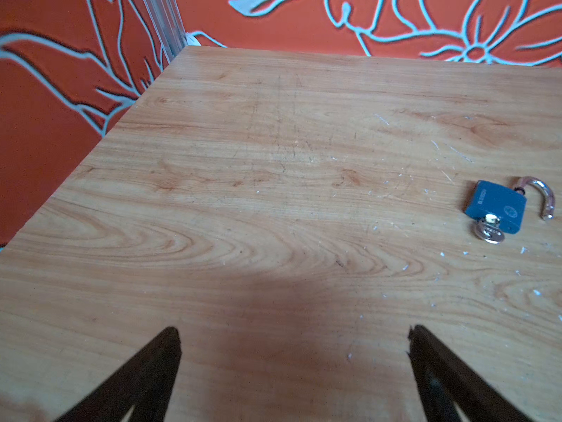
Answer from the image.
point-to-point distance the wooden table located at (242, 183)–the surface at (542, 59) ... 0.486 m
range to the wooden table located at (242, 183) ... 0.238 m
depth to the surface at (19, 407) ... 0.155 m
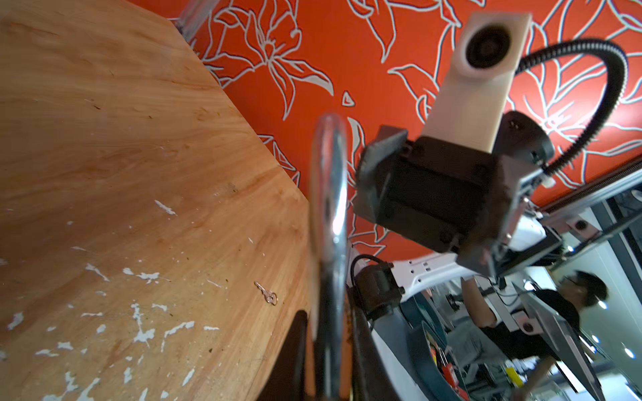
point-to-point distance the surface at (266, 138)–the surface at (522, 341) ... 0.968 m
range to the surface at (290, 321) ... 0.371 m
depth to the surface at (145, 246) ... 0.259 m
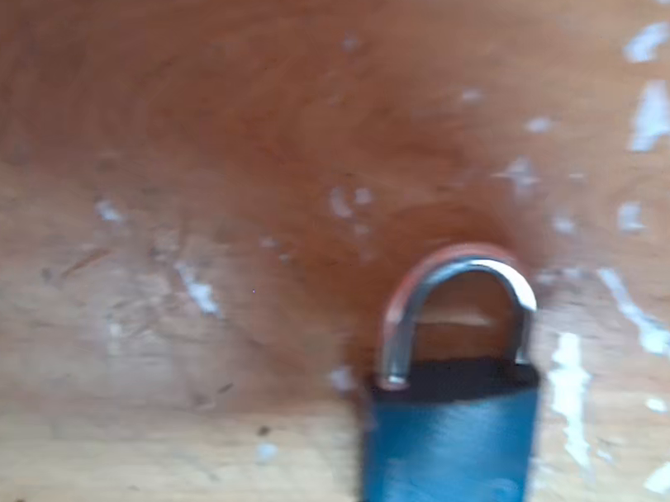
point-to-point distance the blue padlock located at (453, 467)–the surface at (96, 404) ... 0.067 m
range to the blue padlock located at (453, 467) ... 0.114 m
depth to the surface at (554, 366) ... 0.123 m
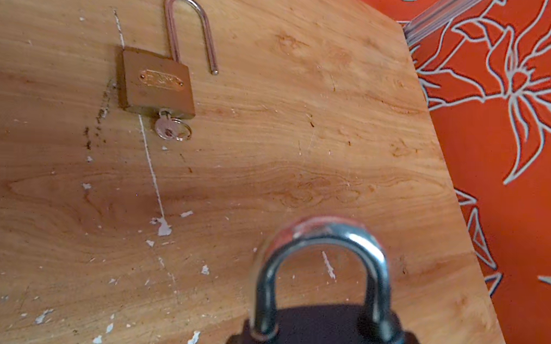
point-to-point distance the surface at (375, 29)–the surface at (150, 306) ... 0.565 m
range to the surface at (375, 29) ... 0.639 m
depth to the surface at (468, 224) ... 0.700 m
